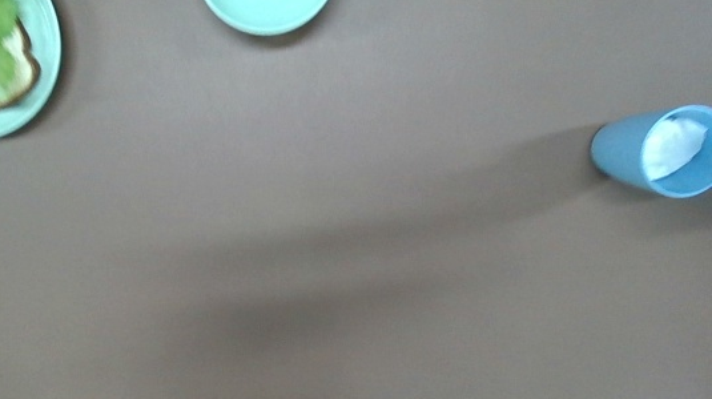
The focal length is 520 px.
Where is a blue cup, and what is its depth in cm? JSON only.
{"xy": [619, 141], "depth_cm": 48.7}
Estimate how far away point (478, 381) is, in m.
0.594
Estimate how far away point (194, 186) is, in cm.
55.5
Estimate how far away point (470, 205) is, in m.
0.557
